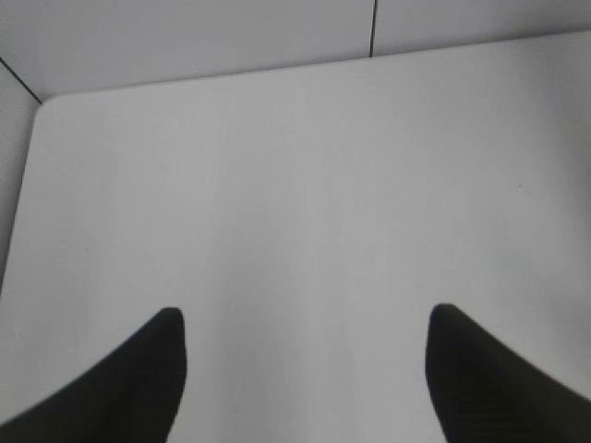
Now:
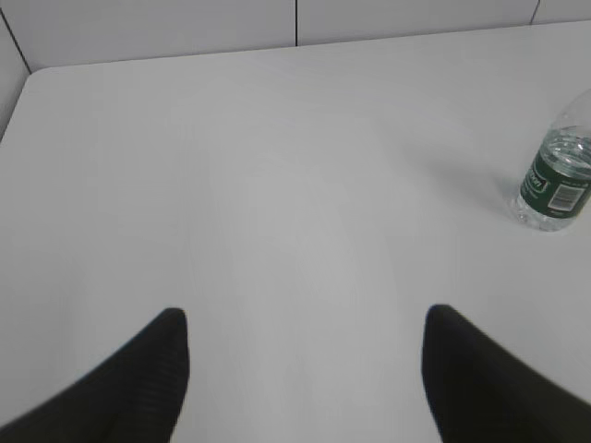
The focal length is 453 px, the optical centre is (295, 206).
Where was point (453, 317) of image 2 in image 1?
on the gripper
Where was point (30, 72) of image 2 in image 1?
[39, 102]
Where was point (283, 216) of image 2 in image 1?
[350, 372]
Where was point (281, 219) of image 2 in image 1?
[346, 377]
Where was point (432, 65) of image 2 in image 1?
[561, 95]
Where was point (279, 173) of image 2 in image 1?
[344, 296]
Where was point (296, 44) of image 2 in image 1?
[371, 54]
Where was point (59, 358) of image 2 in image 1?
out of view
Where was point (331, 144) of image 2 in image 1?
[413, 246]
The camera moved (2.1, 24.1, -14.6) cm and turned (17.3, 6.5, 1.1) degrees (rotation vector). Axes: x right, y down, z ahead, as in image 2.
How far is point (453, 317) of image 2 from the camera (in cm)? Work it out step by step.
In image 1: it moves with the camera, so can't triangulate
Depth by eye ≈ 10.6 cm
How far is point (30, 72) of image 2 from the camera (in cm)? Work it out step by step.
In image 1: (39, 102)
Lens distortion: small
Without the rotation = (39, 102) rotated by (-17.3, -6.5, -1.1) degrees = (-28, 244)
Disparity in y = 244 - 72 = 172 px
Pixels from centre = 244 - 206 = 38 px
Depth = (focal length · move down - pixels from centre · move ahead) / disparity = (453 · 24.1 - 38 · (-14.6)) / 172 = (10917.3 - (-554.8)) / 172 = 11472.1 / 172 = 66.7 cm
